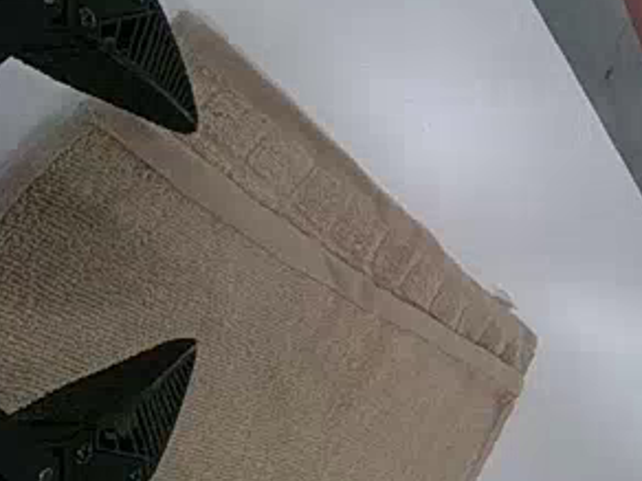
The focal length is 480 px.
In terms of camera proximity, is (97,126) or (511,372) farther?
(511,372)

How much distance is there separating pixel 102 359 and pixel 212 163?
93 mm

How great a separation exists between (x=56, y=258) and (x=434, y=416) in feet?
0.786

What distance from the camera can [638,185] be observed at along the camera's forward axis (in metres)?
2.032

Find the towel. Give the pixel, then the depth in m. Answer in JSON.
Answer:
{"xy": [273, 337], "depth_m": 0.245}

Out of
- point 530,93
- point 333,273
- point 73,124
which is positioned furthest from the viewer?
point 530,93

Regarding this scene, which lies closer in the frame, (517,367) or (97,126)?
(97,126)

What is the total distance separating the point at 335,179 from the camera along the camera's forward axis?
24.8cm

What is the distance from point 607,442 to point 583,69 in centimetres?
166.5

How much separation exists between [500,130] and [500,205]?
54mm

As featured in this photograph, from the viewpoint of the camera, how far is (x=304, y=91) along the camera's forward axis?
24.8cm

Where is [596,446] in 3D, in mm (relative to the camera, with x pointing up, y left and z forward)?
(-216, -286, 463)

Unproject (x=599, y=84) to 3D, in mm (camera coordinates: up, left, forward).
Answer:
(626, -1109, 1767)

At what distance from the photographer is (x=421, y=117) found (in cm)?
28.8

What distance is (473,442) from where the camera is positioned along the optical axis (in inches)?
13.34

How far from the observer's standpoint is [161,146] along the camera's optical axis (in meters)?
0.207

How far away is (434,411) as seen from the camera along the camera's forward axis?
0.312 metres

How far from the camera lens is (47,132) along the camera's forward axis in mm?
194
